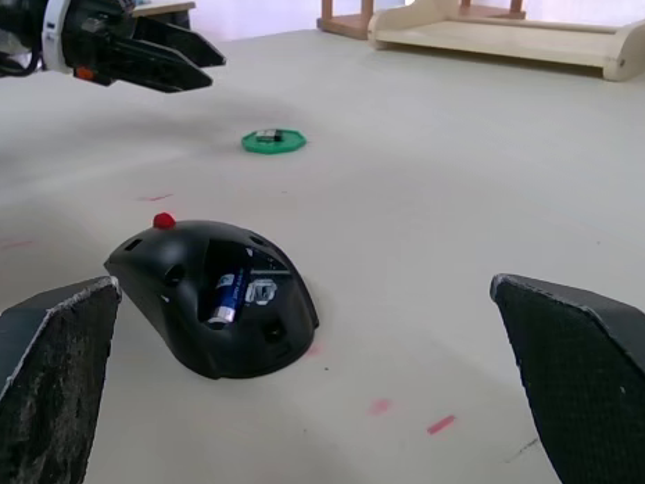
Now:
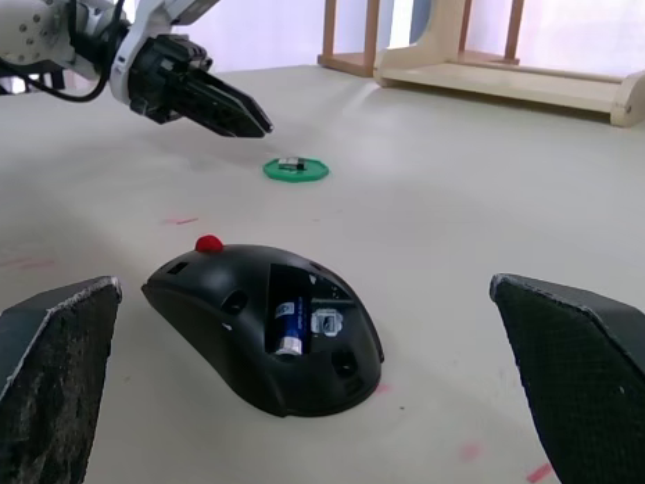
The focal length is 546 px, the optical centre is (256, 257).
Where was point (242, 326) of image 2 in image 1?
[180, 297]
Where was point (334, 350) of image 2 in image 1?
[263, 317]
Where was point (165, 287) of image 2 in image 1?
[122, 263]
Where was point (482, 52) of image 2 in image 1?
[487, 6]
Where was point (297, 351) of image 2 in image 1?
[228, 319]
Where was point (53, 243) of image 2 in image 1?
[35, 224]
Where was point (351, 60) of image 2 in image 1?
[349, 22]
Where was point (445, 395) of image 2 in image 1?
[371, 357]
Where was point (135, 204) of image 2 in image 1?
[115, 183]
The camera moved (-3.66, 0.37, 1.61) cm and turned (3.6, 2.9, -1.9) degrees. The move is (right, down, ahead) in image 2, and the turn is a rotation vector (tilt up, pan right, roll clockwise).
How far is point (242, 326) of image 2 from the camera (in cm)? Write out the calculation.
Match in image 1: (180, 297)
Lens distortion: small
Corrected for the turn = (180, 297) rotated by (-3.6, -2.9, 1.9) degrees = (149, 329)
Disparity in x = 149 - 242 = -93 px
Pixels from centre = 149 - 256 = -107 px
Depth = (focal length * move right - pixels from centre * move ahead) / disparity = (546 * (-3.66) - (-107) * 1.61) / (-93) = (-1998.36 - (-172.27)) / (-93) = -1826.09 / (-93) = 19.6 cm
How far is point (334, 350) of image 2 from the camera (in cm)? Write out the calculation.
Match in image 1: (263, 317)
Lens distortion: small
Corrected for the turn = (263, 317) rotated by (-3.6, -2.9, 1.9) degrees = (233, 352)
Disparity in x = 233 - 334 = -101 px
Pixels from centre = 233 - 256 = -23 px
Depth = (focal length * move right - pixels from centre * move ahead) / disparity = (546 * (-3.66) - (-23) * 1.61) / (-101) = (-1998.36 - (-37.03)) / (-101) = -1961.33 / (-101) = 19.4 cm
